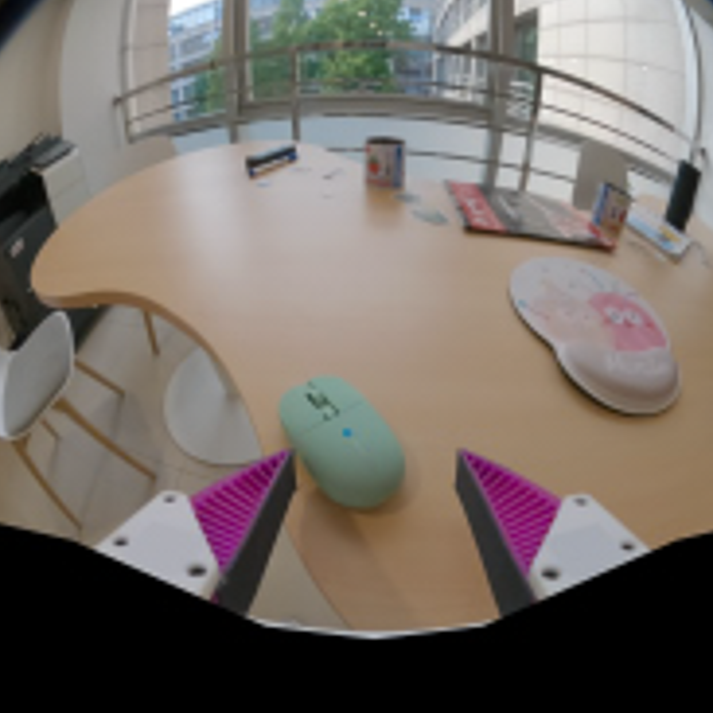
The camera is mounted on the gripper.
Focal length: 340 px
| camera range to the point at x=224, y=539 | 8.8 cm |
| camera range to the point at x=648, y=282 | 36.6 cm |
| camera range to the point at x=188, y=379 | 121.6 cm |
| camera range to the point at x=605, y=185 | 43.4 cm |
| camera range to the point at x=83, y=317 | 147.7 cm |
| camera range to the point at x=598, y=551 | 6.3 cm |
